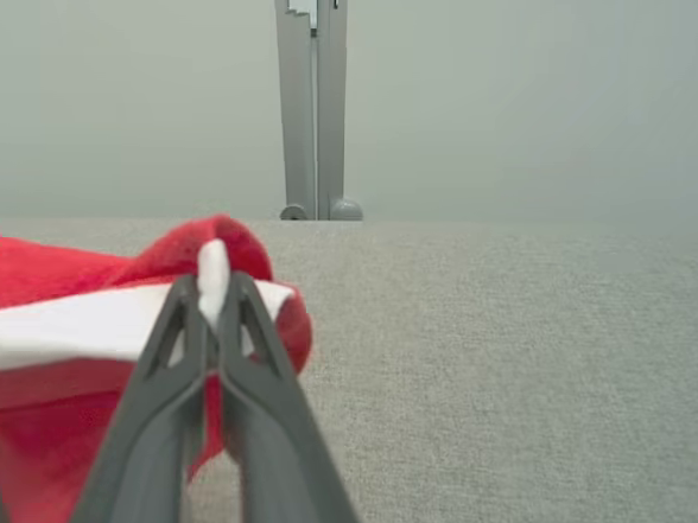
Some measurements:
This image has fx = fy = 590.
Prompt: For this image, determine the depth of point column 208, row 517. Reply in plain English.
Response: The camera is 209 mm from point column 208, row 517.

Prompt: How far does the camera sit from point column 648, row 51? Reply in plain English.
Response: Somewhere near 612 mm.

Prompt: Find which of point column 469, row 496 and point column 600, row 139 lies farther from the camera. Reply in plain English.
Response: My answer is point column 600, row 139.

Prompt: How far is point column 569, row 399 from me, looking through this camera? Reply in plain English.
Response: I'd say 280 mm.

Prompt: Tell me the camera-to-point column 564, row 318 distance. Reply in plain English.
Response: It's 330 mm away.

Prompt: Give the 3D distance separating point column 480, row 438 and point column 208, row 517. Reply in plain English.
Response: The distance is about 113 mm.

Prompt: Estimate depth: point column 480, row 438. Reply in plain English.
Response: It's roughly 256 mm from the lens.

